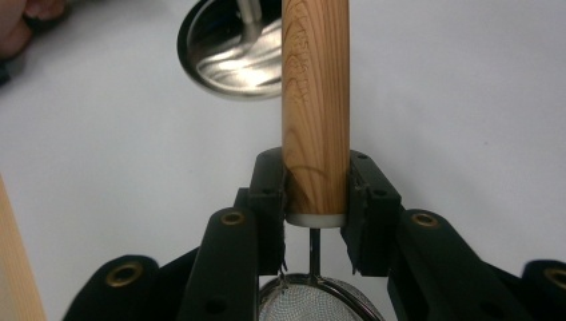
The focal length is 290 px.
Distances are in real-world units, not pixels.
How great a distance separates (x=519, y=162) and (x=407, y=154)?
7.7 cm

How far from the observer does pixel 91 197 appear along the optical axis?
22.4 centimetres

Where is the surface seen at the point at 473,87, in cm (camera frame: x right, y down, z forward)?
(15.3, -5.8, 23.1)

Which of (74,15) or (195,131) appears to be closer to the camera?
(195,131)

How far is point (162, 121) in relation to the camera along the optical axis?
24.4 centimetres

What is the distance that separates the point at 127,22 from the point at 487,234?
36.3cm

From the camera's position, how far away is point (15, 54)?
27.9 centimetres

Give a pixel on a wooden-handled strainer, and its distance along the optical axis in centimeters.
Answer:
(315, 100), 9.0 centimeters

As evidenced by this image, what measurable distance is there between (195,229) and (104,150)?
10.7 cm

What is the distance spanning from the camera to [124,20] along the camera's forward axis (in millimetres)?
293

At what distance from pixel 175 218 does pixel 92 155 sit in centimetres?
9.4

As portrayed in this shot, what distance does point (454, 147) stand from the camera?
0.21 meters

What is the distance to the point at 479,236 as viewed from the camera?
190mm

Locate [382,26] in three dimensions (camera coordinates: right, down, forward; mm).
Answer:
(91, -122, 262)

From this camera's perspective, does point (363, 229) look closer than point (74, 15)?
Yes

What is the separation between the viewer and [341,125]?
0.09 m

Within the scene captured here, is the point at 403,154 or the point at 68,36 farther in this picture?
the point at 68,36

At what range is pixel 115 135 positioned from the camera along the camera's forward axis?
24.3cm
